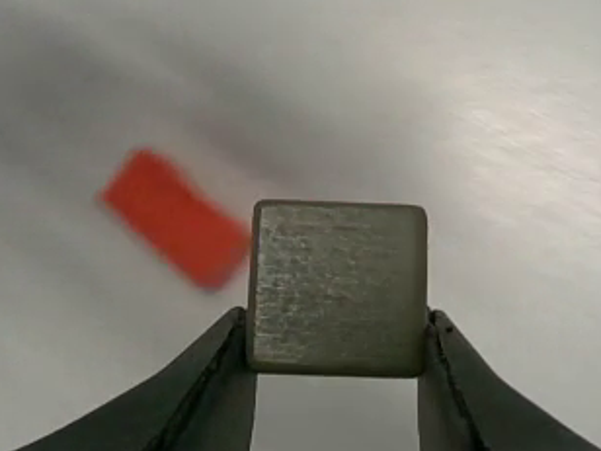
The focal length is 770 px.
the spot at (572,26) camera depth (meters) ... 0.31
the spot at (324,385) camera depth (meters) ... 0.32
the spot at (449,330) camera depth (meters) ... 0.13
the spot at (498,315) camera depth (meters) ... 0.31
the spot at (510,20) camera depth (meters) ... 0.32
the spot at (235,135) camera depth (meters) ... 0.35
